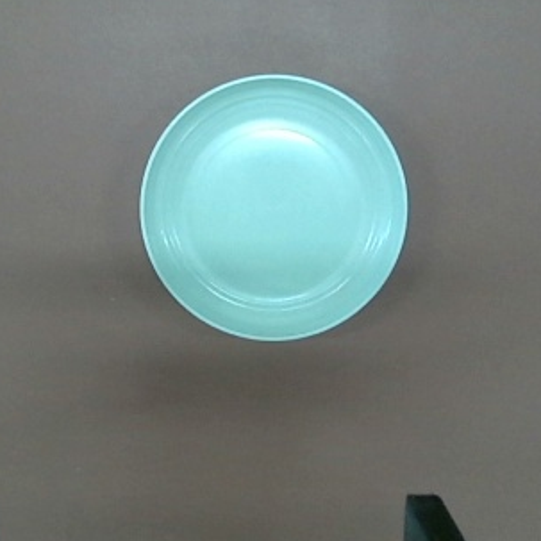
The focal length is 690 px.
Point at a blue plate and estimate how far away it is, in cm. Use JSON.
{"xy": [274, 191], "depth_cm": 52.9}
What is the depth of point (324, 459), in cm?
56.9
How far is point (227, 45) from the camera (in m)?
0.518
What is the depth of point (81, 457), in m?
0.572
